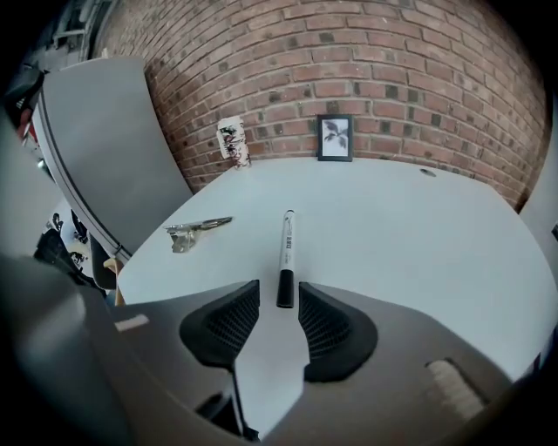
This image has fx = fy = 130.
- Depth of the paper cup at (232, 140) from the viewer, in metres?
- 0.372 metres
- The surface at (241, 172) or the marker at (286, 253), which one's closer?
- The marker at (286, 253)
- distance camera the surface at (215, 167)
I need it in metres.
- 0.606 metres
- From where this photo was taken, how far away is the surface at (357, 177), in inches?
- 11.2 inches
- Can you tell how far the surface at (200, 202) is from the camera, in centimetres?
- 32.0 centimetres
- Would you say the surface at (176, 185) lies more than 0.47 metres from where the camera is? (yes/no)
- Yes
